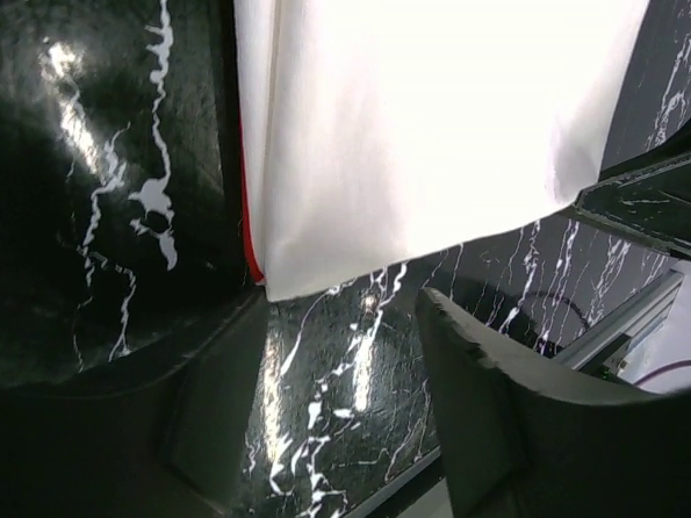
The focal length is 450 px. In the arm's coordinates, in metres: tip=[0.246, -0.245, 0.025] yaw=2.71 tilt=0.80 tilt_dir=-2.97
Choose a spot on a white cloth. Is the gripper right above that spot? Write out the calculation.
White cloth: at (429, 102)
Going straight down, the gripper lands at: (314, 286)
Offset right in the image: about 0.049 m
Offset up in the image: about 0.059 m
Image right, in the arm's axes = (cos(yaw), sin(yaw)) = (cos(2.71), sin(2.71)) = (-0.908, 0.418)
Image up, in the arm's axes = (-sin(yaw), cos(yaw)) = (-0.418, -0.908)
Move = offset right * image right + offset up * image up = 0.049 * (-0.908, 0.418) + 0.059 * (-0.418, -0.908) = (-0.069, -0.033) m
Goal = tip + move = (0.246, -0.245) + (-0.069, -0.033) = (0.177, -0.278) m
Length of the move = sqrt((-0.069)^2 + (-0.033)^2) = 0.076 m
Lined up (within 0.02 m)? 0.076 >= 0.02, so no
